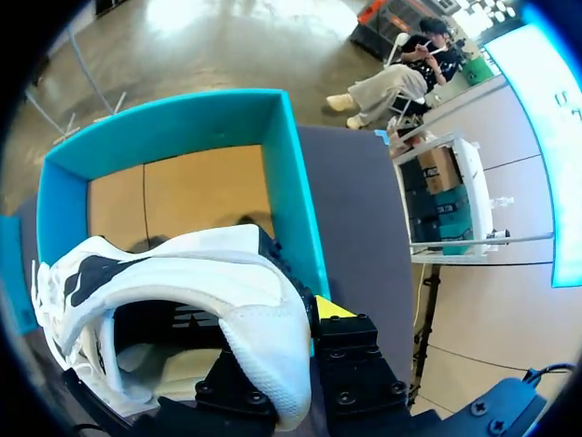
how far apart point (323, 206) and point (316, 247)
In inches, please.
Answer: 7.0 inches
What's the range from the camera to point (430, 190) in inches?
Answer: 41.6 inches
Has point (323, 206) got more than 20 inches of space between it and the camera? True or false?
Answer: false
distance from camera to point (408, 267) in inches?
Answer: 15.9 inches
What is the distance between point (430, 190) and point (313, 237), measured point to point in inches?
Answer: 49.9 inches
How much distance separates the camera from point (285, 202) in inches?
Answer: 9.5 inches
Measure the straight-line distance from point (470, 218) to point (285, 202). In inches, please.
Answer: 59.0 inches
